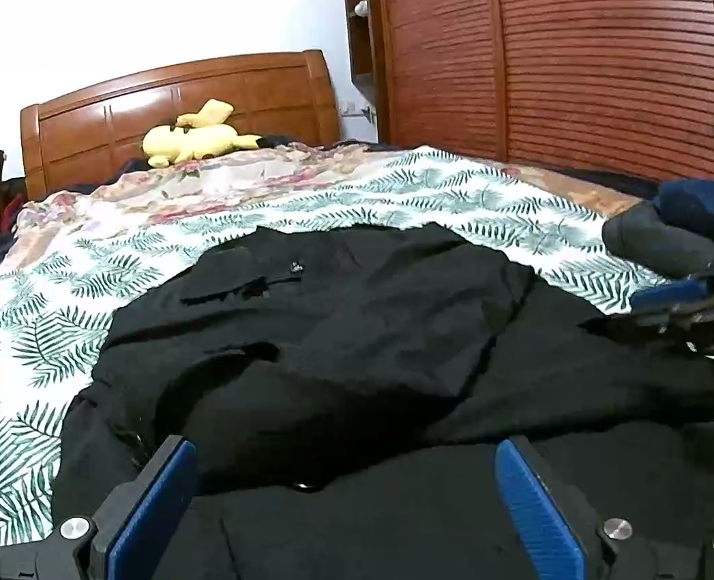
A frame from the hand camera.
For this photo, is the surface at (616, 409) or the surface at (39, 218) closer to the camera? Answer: the surface at (616, 409)
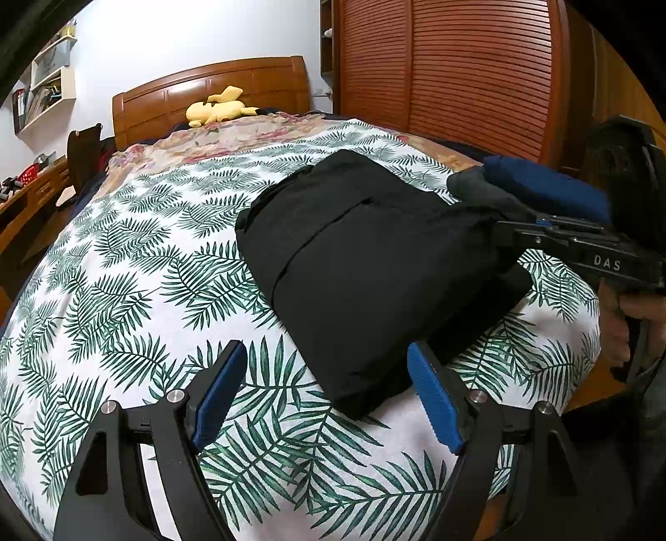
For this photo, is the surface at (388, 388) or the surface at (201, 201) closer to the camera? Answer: the surface at (388, 388)
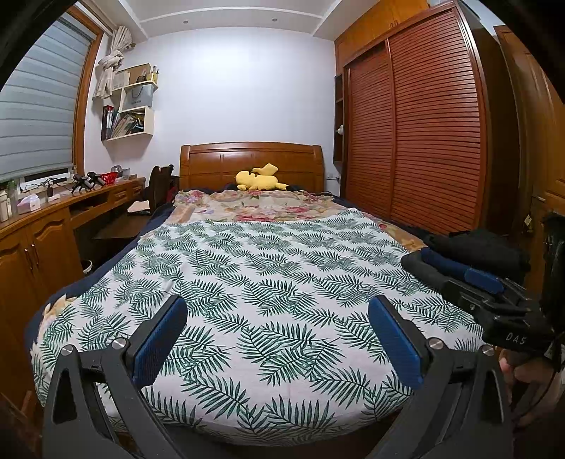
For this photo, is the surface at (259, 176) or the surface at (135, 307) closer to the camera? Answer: the surface at (135, 307)
